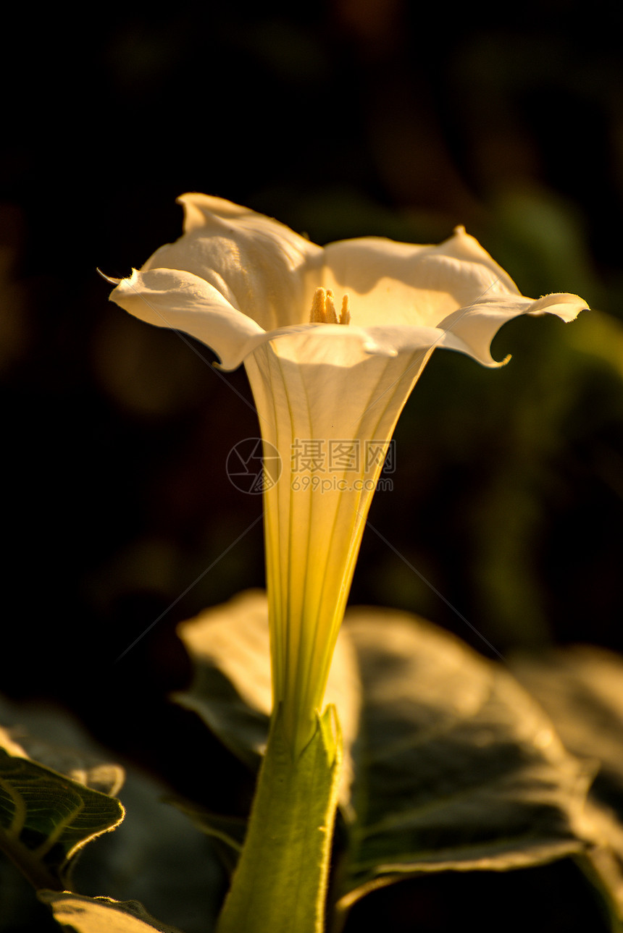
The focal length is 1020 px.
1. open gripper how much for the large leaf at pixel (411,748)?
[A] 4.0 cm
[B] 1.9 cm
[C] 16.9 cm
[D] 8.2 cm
D
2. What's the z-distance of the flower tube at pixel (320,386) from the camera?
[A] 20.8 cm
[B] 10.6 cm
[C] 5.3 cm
A
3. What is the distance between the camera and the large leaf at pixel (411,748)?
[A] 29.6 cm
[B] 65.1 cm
A
